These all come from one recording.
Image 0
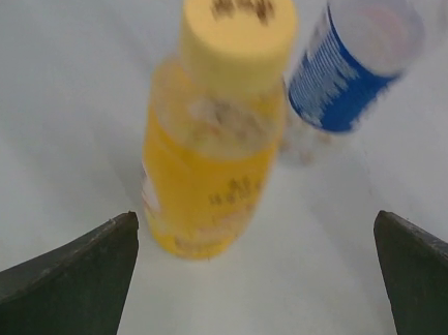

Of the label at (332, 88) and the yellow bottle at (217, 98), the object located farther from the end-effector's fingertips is the label.
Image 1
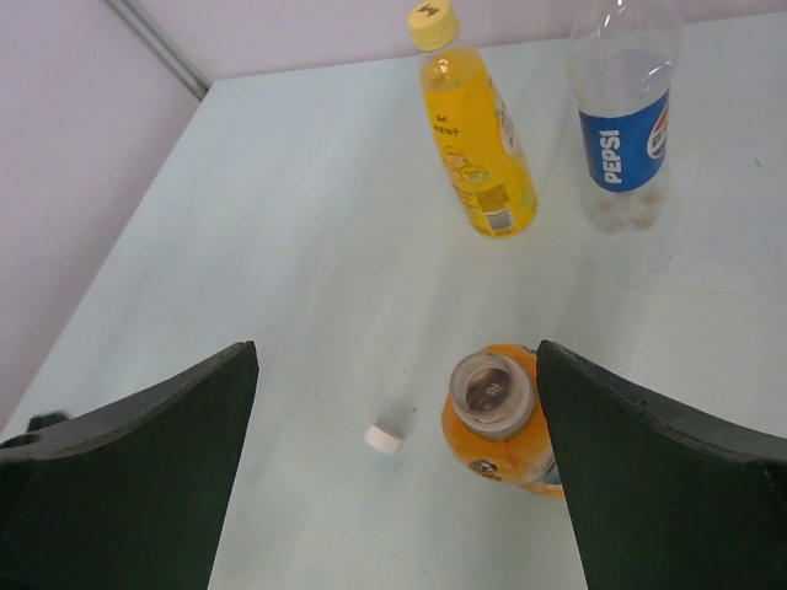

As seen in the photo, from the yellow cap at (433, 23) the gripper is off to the left.
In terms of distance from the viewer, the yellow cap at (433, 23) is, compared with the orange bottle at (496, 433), farther.
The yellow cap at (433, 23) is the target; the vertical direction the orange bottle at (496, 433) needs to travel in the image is up.
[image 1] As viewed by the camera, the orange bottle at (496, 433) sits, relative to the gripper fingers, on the right.
